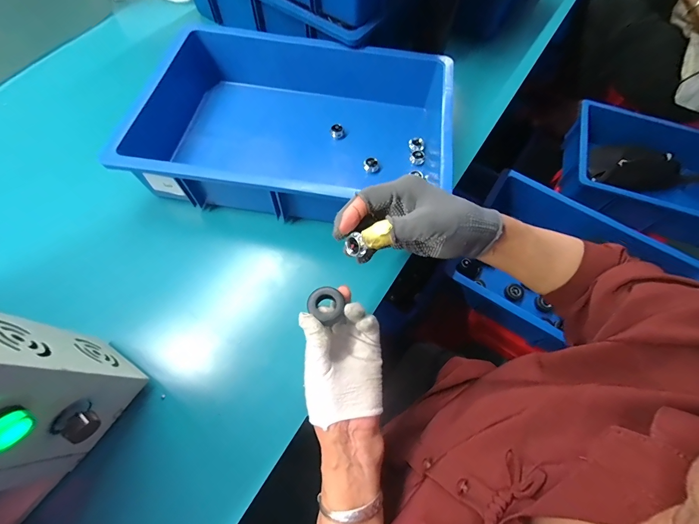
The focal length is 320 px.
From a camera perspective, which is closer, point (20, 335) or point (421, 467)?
point (20, 335)

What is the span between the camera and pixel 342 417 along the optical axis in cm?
29.7

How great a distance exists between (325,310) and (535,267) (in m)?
0.247

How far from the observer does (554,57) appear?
1.036 metres

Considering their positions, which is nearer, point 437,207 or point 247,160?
point 437,207

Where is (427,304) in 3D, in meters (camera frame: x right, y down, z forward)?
(0.217, 0.119, 0.887)

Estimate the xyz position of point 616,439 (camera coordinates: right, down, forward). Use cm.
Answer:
(14.2, 9.4, 17.0)

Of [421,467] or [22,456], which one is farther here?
[421,467]

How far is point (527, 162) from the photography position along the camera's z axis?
1109 mm

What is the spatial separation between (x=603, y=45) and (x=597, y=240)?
25.81 inches

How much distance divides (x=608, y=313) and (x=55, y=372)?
0.504 meters

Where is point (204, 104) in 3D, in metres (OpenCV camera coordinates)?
(-0.260, -0.282, 0.571)

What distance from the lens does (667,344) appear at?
0.231 meters

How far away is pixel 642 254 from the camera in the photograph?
66.2 cm

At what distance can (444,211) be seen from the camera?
12.26 inches

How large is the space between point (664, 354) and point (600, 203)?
26.18 inches

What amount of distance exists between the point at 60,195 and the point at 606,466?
2.358 feet

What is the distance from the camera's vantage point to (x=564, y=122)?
1.029 metres

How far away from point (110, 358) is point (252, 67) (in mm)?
511

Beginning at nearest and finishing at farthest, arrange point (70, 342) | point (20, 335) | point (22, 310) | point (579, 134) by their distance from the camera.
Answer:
1. point (20, 335)
2. point (70, 342)
3. point (22, 310)
4. point (579, 134)

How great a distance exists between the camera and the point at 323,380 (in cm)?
30.5

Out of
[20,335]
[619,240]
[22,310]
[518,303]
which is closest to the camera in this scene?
[20,335]

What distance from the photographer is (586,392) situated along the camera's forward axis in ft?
0.795
